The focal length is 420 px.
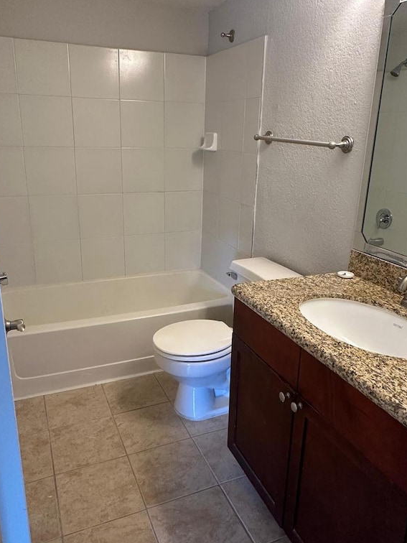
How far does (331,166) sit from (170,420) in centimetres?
146

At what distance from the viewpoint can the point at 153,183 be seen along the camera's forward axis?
2.99 m

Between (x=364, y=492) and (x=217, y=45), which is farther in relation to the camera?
(x=217, y=45)

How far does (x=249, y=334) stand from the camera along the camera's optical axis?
1.54m

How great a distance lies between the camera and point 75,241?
2.91m

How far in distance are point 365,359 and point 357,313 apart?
414 mm

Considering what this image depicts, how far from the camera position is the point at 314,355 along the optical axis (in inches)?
45.3

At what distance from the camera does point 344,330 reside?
1455 millimetres

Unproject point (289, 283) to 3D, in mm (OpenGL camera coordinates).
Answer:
(326, -44, -1602)

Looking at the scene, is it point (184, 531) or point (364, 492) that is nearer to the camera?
point (364, 492)

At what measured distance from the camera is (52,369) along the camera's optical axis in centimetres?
239

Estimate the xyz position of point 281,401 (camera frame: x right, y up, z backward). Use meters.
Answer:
(0.25, -0.41, -1.37)

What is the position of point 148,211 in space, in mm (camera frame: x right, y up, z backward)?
(-390, 430, -3039)

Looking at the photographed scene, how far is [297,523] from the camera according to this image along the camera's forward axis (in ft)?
4.46

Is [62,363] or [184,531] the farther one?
[62,363]

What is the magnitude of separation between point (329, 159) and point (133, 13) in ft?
5.55

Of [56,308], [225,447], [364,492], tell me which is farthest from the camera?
[56,308]

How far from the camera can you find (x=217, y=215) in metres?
2.95

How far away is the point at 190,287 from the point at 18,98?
1705mm

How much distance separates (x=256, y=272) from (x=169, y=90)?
152 cm

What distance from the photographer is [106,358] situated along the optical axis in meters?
2.49

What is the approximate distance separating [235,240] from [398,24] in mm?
1517

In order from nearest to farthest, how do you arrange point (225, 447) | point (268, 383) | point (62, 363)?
point (268, 383)
point (225, 447)
point (62, 363)
